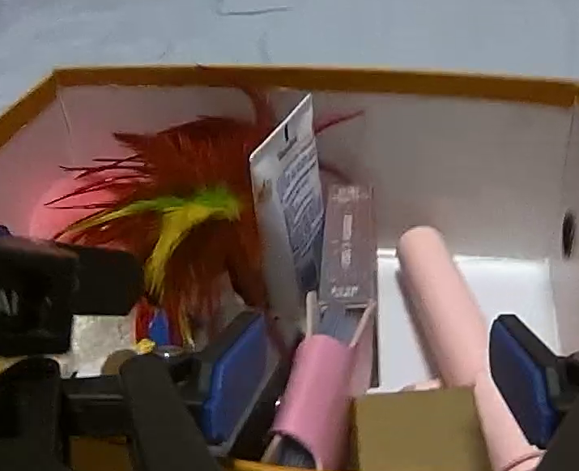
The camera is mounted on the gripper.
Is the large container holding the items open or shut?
It is open.

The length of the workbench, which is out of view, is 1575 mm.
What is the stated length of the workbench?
1575 mm

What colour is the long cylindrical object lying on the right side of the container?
The long cylindrical object is light pink.

What's farther from the viewpoint: point [381, 206] or point [562, 146]? Use a full sentence.
Of the pair point [381, 206] and point [562, 146], the one farther out is point [381, 206].

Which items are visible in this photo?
A box with white inner walls holds red and yellow feathers, a white printed card or carton, a narrow printed box, pink cylindrical objects and a tan block, with dark gripper parts in the foreground.

